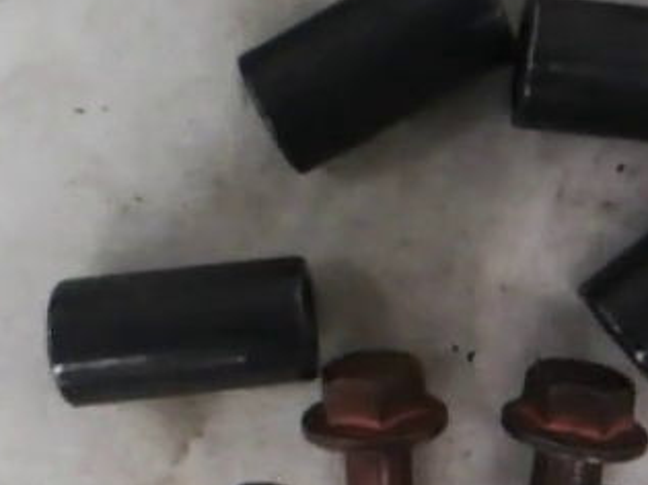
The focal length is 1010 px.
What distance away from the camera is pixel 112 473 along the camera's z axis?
0.508ft

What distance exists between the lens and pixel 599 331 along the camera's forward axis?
0.147 meters

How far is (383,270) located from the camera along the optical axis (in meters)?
0.149

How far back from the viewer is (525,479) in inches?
5.93

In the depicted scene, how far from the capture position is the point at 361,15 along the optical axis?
0.131 meters

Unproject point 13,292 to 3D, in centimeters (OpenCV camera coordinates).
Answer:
(-4.5, 0.7, 15.3)

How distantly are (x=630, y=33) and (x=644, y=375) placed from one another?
0.045 m

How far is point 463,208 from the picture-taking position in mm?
147

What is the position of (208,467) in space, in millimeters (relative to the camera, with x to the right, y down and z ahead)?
(-17, 34, 154)

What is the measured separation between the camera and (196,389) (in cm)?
13.9

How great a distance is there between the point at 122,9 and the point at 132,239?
0.032 meters

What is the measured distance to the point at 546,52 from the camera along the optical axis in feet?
0.421

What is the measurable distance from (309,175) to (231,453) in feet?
0.142

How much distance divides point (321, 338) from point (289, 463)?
0.020 meters

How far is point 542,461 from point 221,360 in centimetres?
4.7

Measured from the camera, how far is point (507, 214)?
0.480 ft

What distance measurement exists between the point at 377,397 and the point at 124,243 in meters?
0.044

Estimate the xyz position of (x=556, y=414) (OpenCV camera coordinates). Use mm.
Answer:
(31, 23, 134)
